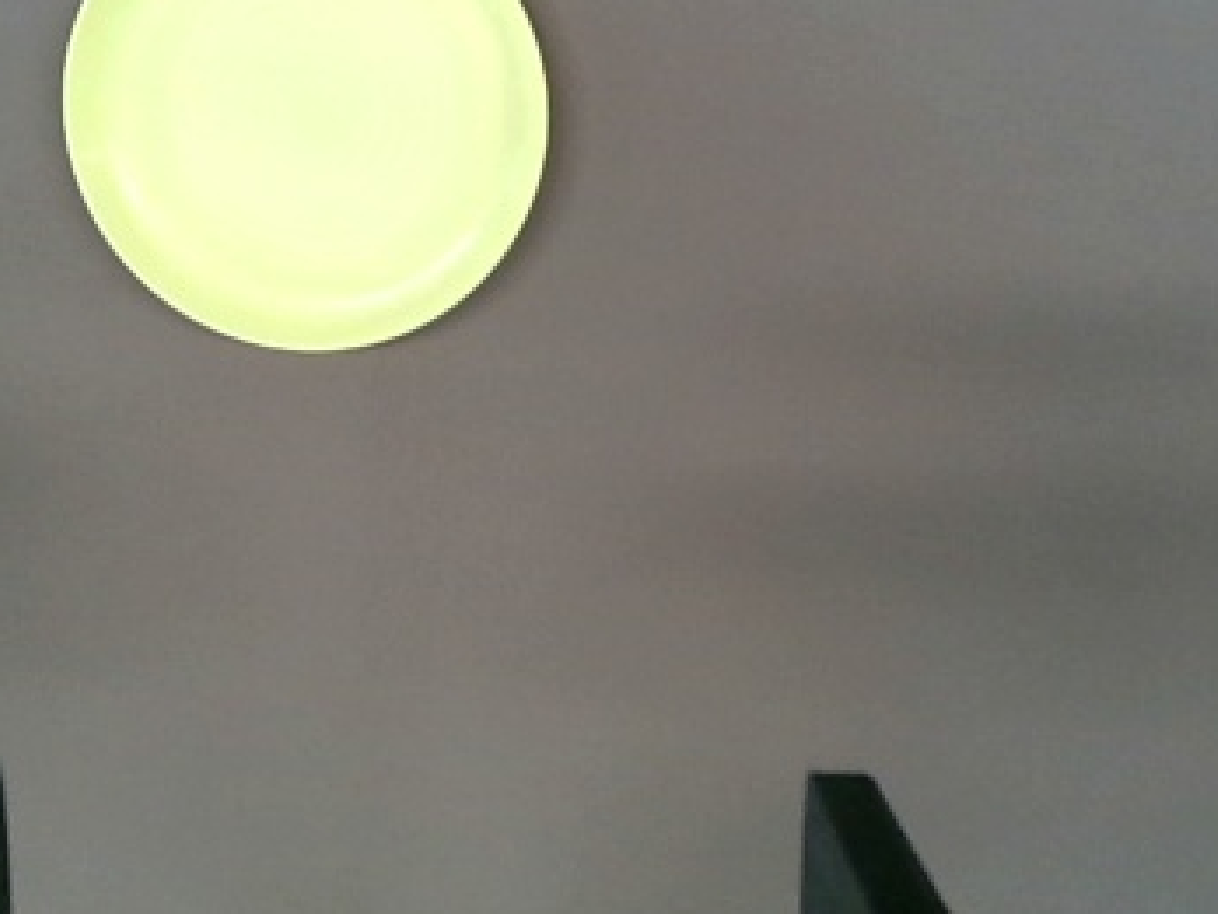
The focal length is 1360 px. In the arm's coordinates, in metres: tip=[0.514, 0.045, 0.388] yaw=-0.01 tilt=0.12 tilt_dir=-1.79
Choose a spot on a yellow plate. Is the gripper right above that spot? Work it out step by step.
Yellow plate: at (302, 61)
Where the gripper would land: (494, 248)
Gap right in the image ~ -0.074 m
Gap up in the image ~ 0.071 m
Image right, in the arm's axes = (cos(yaw), sin(yaw)) = (cos(-0.01), sin(-0.01)) = (1.000, -0.010)
Image up, in the arm's axes = (-sin(yaw), cos(yaw)) = (0.010, 1.000)
Move = gap right * image right + gap up * image up = -0.074 * (1.000, -0.010) + 0.071 * (0.010, 1.000) = (-0.073, 0.072) m
Goal = tip + move = (0.514, 0.045) + (-0.073, 0.072) = (0.441, 0.117) m
Distance to move = sqrt((-0.073)**2 + 0.072**2) = 0.103 m
Lined up (within 0.02 m)? 0.103 >= 0.02, so no
